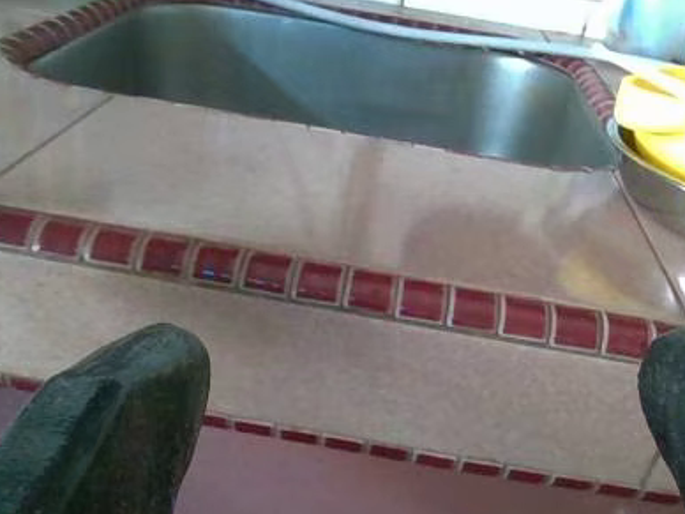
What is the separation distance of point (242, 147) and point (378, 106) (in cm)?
38.1

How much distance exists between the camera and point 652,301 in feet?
0.908

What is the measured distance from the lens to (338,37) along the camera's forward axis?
2.270ft

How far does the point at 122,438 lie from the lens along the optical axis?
7.1cm

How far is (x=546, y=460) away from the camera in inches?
11.02

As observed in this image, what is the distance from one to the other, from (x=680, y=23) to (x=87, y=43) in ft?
1.657

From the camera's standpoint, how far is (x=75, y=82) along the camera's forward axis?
20.77 inches

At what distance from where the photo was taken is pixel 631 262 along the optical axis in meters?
0.305

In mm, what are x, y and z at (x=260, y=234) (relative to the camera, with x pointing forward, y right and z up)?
(284, -32, 8)

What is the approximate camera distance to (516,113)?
678 millimetres

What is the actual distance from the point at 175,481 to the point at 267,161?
26.8 cm

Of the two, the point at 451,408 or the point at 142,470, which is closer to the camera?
the point at 142,470

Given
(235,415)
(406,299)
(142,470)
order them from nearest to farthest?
1. (142,470)
2. (406,299)
3. (235,415)

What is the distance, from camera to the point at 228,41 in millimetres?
704

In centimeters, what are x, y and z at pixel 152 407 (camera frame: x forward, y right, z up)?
(8.0, -2.1, -1.7)

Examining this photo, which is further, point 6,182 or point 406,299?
point 6,182

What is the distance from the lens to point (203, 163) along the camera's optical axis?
0.336 m

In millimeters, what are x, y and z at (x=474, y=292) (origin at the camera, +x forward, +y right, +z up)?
(266, 50, -14)

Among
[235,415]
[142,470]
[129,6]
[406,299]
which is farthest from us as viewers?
[129,6]

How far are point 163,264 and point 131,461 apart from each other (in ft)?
0.645

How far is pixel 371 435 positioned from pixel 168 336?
20.3cm

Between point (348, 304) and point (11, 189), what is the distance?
146 millimetres

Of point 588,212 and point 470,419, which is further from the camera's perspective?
point 588,212
